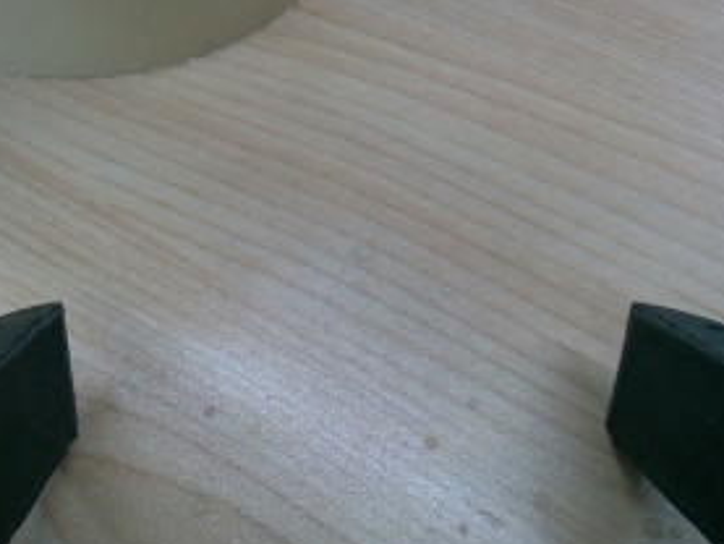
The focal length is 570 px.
**Question:** As seen in the photo, which lies farther from the camera: point 717,58 or point 524,333? Format: JSON
**Answer:** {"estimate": "point 717,58"}

**Question:** As seen in the photo, which lies farther from the camera: point 565,296 or point 171,485? Format: JSON
**Answer:** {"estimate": "point 565,296"}

**Question:** As seen in the photo, which lies farther from the camera: point 82,364 or point 573,147? Format: JSON
**Answer:** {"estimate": "point 573,147"}

